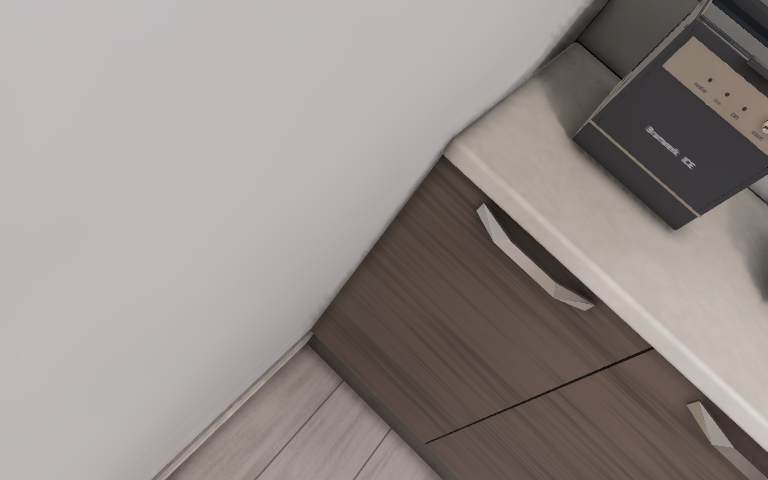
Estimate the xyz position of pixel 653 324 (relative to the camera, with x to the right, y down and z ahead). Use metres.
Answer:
(0.371, 0.116, 0.654)

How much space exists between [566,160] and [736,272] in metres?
0.36

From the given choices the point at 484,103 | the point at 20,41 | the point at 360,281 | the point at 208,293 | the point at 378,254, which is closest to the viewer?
the point at 20,41

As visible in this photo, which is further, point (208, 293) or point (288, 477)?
point (288, 477)

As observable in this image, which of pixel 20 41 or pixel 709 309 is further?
pixel 709 309

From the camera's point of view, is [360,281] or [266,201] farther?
[360,281]

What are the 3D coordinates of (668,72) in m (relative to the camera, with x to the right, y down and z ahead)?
(0.408, -0.240, 0.681)

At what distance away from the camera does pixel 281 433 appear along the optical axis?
123.9 centimetres

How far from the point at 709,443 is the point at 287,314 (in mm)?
679

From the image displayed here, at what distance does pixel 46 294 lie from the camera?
184mm

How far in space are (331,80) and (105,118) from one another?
4.84 inches

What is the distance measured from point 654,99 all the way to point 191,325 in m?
0.70

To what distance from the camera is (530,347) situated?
84.1 cm

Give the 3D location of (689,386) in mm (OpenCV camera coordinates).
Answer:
(448, 215, 697)

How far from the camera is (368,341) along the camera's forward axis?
1140 millimetres

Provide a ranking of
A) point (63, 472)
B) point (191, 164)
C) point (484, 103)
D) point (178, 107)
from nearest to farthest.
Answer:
point (178, 107)
point (191, 164)
point (63, 472)
point (484, 103)

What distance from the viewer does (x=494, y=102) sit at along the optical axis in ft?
2.60

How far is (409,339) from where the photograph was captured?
103.9cm

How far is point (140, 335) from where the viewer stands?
299mm

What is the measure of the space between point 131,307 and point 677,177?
78.4cm

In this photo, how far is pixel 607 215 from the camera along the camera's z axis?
742mm

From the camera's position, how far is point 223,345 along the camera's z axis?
1.744ft

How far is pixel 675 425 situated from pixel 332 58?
0.81 metres
